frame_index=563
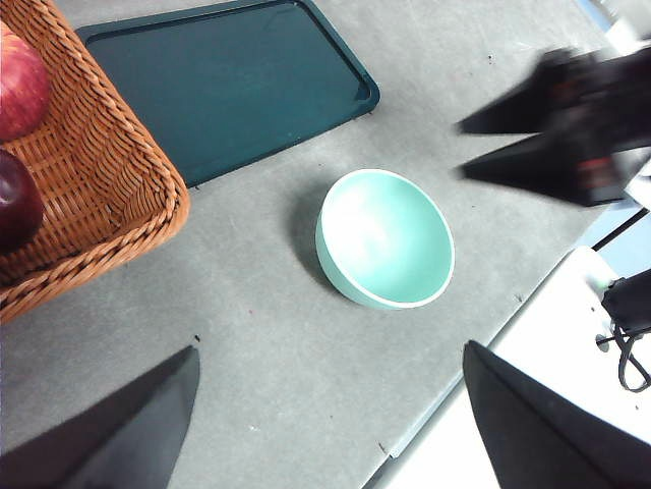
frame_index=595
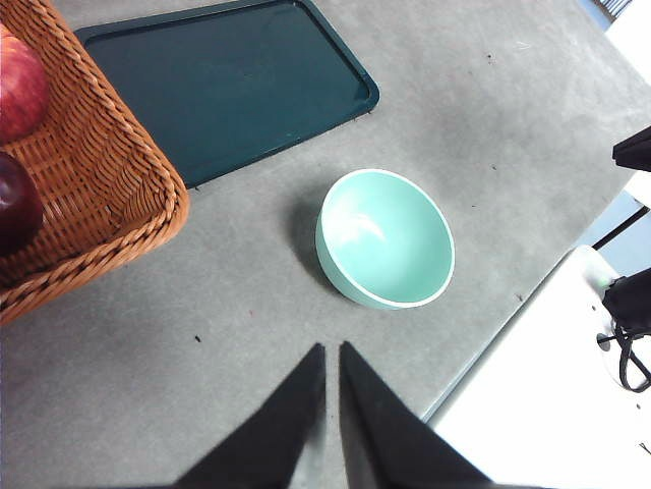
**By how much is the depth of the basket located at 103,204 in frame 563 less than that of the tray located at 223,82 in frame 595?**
101 mm

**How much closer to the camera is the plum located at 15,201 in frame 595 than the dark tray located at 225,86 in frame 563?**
170 mm

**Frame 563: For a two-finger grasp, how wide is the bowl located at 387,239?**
117 mm

